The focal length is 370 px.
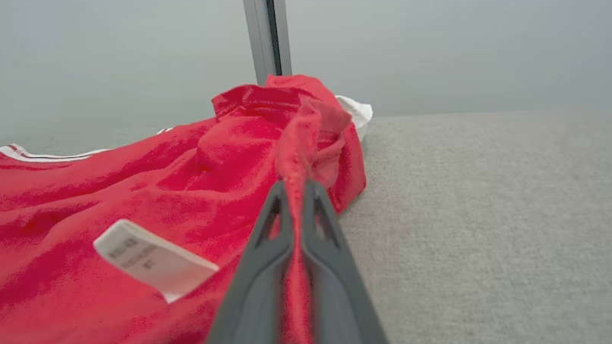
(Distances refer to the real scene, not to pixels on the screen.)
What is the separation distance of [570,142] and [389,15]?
352 mm

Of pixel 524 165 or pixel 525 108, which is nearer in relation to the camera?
pixel 524 165

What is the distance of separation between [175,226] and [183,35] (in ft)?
1.703

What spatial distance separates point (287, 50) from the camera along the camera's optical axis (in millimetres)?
616

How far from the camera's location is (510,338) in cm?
16.6

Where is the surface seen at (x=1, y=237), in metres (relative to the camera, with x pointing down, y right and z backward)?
(0.040, -0.185, -0.217)

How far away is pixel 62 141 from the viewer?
0.395m

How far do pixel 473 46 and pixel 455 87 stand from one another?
0.227 ft

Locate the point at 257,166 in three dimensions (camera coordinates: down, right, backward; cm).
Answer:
(-0.3, -2.7, -20.5)

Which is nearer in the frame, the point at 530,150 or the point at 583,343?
the point at 583,343

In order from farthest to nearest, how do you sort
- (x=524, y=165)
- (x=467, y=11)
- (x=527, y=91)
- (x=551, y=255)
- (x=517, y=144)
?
(x=527, y=91), (x=467, y=11), (x=517, y=144), (x=524, y=165), (x=551, y=255)

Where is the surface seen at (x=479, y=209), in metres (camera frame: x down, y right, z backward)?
(0.024, 0.112, -0.238)

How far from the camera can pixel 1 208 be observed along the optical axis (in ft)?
0.812

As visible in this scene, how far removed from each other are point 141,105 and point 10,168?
1.388 ft

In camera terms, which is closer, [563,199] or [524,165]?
[563,199]

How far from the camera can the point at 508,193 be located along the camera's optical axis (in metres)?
0.251

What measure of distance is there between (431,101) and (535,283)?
49.2 cm

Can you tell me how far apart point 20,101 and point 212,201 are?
75.6 centimetres

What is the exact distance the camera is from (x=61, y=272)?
0.602 feet

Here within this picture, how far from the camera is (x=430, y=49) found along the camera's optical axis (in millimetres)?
587

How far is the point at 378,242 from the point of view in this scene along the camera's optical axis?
0.220 m

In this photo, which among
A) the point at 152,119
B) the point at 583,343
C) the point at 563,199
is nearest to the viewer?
the point at 583,343

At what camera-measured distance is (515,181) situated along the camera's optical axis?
10.29 inches
